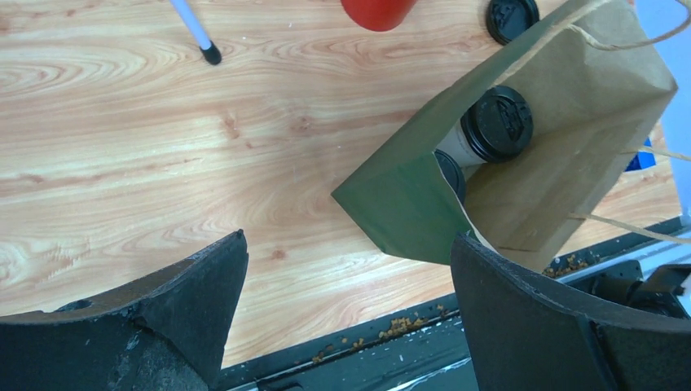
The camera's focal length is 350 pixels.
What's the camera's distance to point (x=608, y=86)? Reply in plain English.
315 millimeters from the camera.
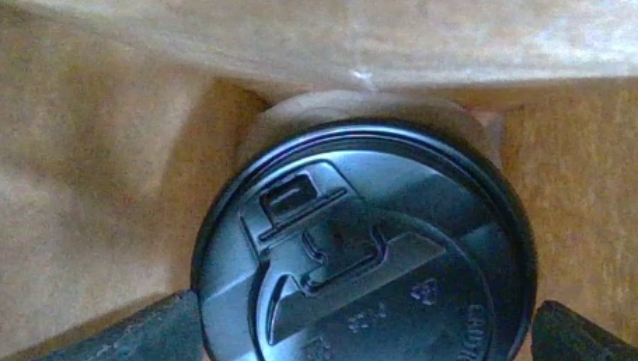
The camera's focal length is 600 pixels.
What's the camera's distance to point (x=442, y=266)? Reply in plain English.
140 millimeters from the camera.
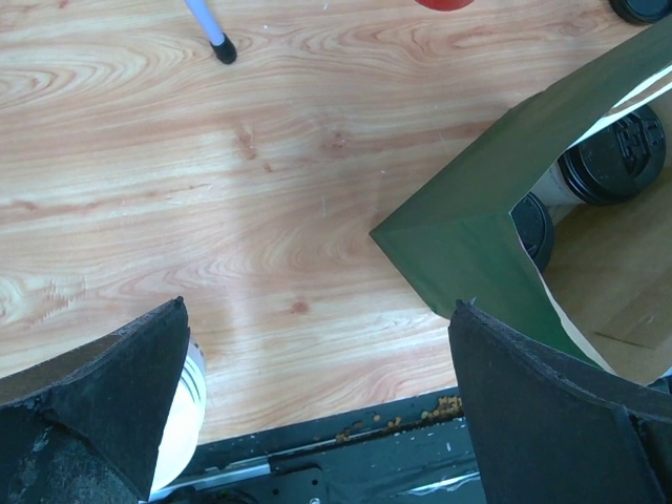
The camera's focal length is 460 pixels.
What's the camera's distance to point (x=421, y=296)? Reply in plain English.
468 millimeters from the camera.
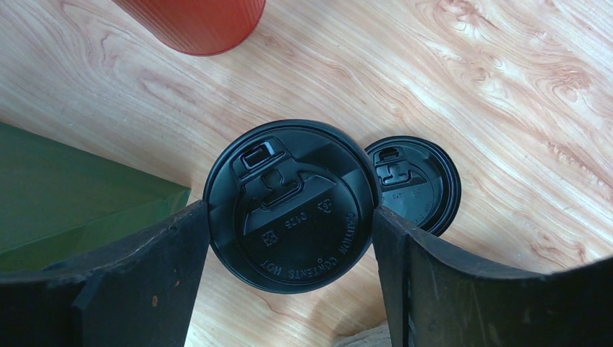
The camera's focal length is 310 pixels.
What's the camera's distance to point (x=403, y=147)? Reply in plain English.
253 millimeters from the camera.
